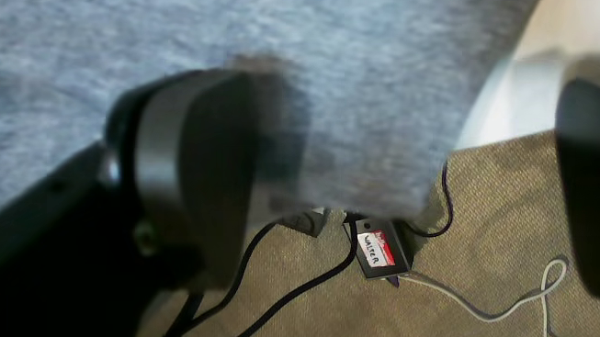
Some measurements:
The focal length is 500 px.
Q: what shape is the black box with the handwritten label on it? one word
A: Rectangular
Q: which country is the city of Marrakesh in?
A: Morocco
Q: I need the depth offset of the spot at [7, 155] relative to the spot at [328, 77], please. Reply in plain English.
A: The spot at [7, 155] is farther by 3.6 centimetres.
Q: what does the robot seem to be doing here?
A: It looks like it's handling a piece of grey fabric, possibly a garment.
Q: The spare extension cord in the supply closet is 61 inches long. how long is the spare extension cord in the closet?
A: The spare extension cord is 61 inches long.
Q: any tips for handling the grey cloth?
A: Grip it gently by an edge and keep it from snagging on the cables below.
